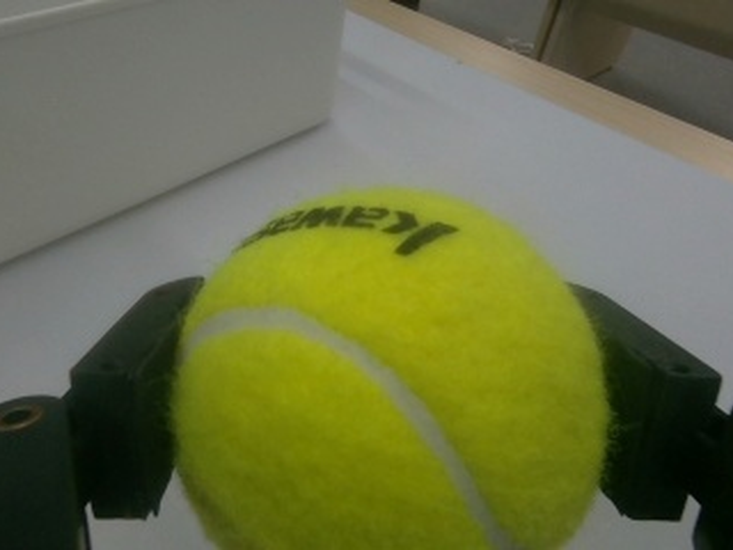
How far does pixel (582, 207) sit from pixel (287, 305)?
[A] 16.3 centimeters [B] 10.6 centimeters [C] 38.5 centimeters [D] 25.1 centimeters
D
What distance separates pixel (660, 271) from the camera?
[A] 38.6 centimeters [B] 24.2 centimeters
B
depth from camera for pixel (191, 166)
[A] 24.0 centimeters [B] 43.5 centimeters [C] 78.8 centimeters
A
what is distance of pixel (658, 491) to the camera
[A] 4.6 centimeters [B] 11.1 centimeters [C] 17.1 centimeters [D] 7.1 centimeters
D
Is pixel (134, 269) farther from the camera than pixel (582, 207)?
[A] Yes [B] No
B
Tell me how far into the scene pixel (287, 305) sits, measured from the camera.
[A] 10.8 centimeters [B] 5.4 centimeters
B
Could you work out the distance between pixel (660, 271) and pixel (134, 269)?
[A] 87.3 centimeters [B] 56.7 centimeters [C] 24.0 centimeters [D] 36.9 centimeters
C
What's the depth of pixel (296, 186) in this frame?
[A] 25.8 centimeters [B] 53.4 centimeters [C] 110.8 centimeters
A
